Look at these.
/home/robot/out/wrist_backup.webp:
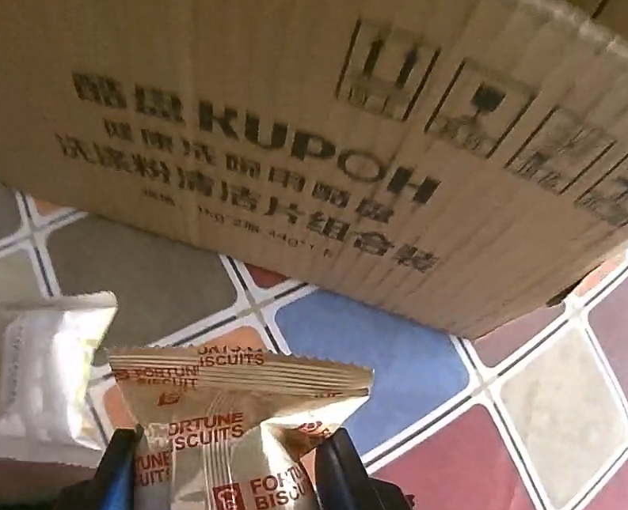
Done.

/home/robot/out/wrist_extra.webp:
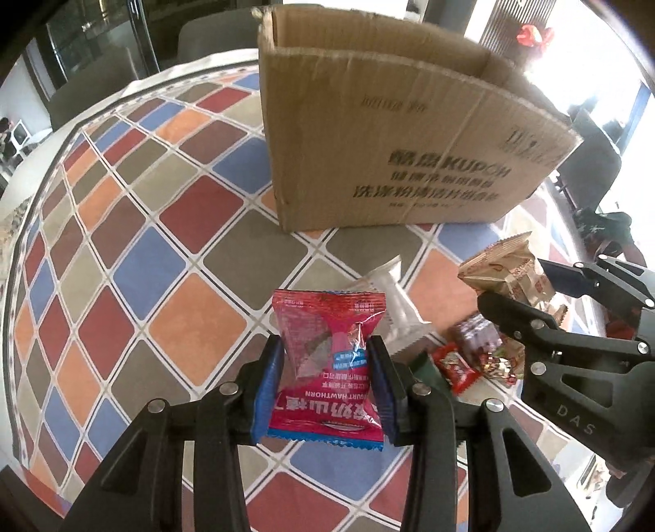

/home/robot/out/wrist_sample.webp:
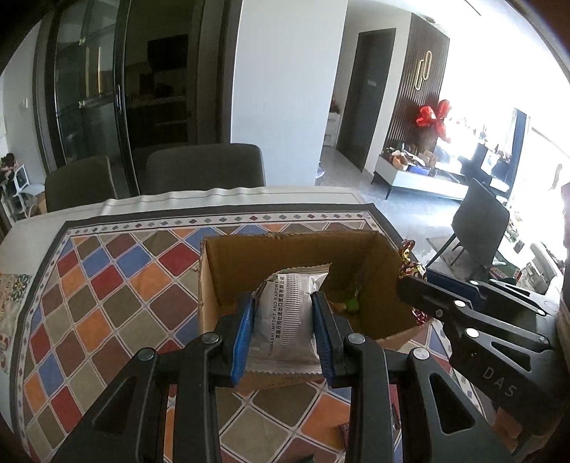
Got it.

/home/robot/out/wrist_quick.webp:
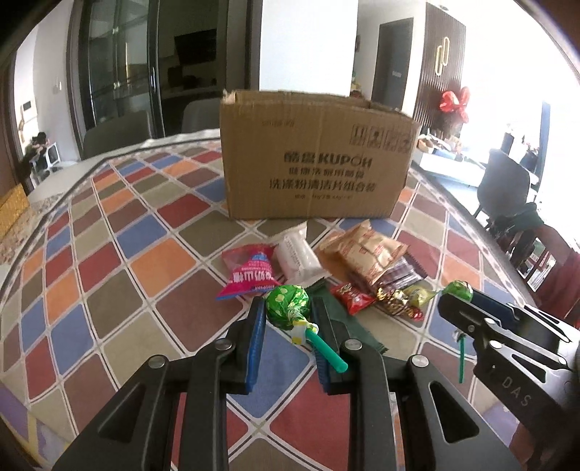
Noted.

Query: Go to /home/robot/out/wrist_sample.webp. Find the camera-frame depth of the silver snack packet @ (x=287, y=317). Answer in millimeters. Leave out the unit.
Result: 96
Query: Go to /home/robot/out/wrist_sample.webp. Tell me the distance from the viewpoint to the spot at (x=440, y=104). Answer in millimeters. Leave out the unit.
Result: 1830
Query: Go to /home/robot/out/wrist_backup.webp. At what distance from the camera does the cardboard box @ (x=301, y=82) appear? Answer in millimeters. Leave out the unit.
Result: 105
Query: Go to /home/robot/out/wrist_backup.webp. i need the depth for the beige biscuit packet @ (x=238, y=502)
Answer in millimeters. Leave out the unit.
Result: 86
